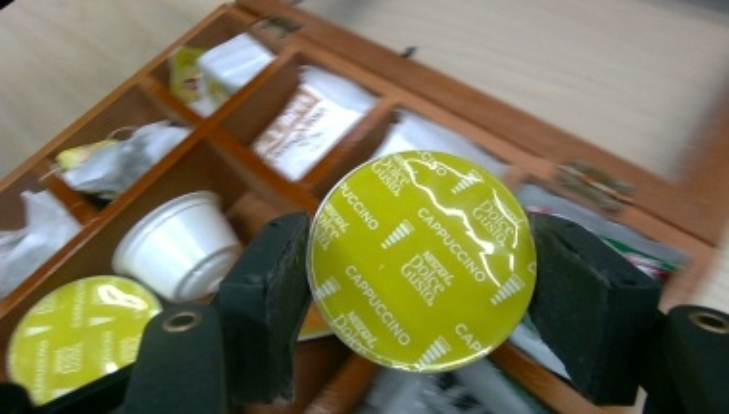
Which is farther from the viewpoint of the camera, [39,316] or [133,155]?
[133,155]

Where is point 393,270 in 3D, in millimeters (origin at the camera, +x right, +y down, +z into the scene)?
(6, 13, 82)

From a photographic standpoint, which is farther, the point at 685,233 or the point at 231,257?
the point at 231,257

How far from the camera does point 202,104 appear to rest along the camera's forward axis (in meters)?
0.241

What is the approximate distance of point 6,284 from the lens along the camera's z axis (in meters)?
0.198

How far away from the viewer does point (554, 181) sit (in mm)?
146

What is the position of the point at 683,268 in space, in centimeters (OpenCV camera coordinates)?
(9.9, 1.9, 12.4)

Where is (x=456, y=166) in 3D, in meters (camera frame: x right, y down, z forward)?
(0.020, -0.009, 0.089)

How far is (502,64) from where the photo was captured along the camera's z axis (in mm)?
244

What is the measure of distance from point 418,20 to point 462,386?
0.233 m

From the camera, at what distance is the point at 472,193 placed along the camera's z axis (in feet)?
0.282

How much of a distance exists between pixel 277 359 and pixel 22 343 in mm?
155

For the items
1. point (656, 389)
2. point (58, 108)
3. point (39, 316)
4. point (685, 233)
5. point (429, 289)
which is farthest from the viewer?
point (58, 108)

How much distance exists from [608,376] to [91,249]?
0.194 m

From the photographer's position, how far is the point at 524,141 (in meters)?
0.159

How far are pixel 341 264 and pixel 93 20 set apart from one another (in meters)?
0.385

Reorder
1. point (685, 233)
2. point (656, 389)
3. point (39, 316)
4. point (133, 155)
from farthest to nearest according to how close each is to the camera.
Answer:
point (133, 155) > point (39, 316) > point (685, 233) > point (656, 389)

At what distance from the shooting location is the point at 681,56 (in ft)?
0.731

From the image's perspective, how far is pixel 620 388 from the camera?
0.066m

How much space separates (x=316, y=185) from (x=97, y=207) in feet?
0.353

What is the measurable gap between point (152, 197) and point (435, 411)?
0.148 m

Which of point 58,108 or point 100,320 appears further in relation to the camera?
point 58,108

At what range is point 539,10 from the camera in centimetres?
26.0
